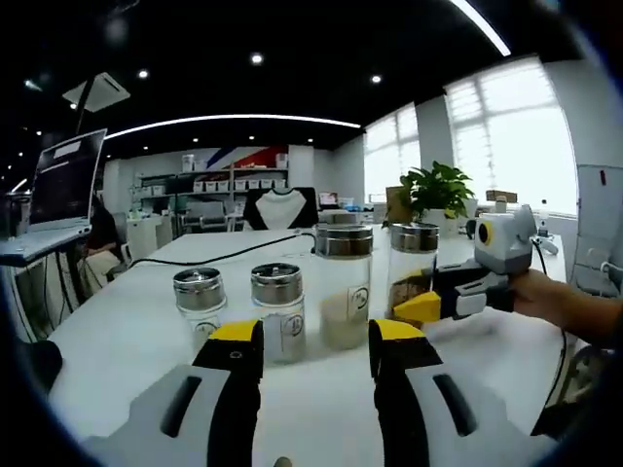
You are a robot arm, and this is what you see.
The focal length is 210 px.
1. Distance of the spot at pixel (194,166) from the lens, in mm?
4373
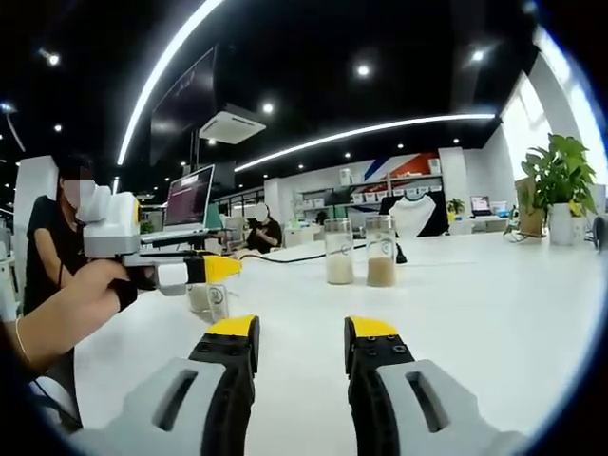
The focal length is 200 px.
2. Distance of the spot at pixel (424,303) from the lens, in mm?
223
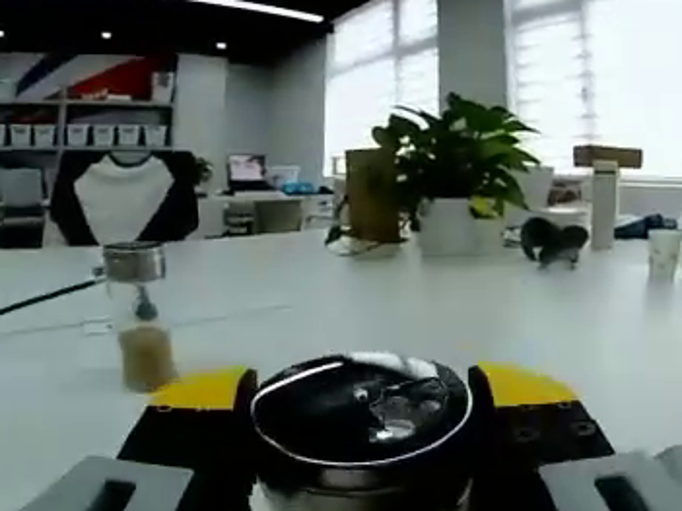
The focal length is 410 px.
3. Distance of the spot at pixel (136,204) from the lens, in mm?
1059
